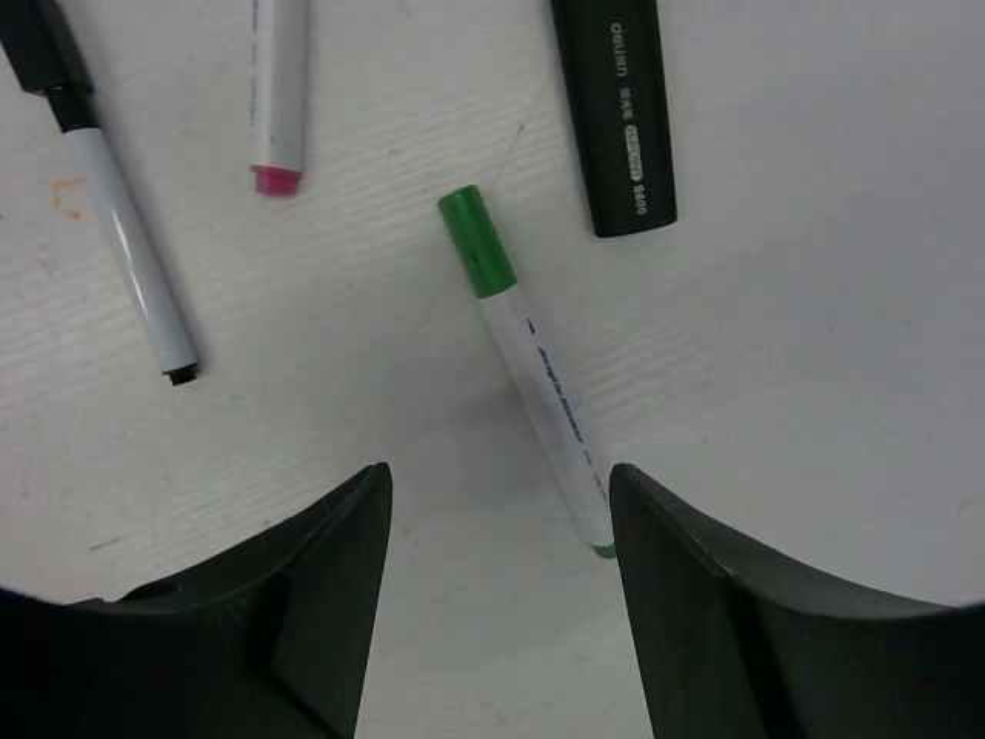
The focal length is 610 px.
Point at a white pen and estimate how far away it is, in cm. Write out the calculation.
Pixel: (547, 393)
Edges: (455, 190), (611, 558)
Size in the image = √((611 − 455)² + (558 − 190)²) = 400 px
Actual size ≈ 12.5 cm
Distance from the camera = focal length × actual size / size in the image = 610 × 12.5 / 400 = 19.1 cm
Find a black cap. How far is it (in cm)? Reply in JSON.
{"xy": [43, 46], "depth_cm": 14.9}
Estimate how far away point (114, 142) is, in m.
0.164
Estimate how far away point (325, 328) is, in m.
0.181
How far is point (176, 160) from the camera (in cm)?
16.7
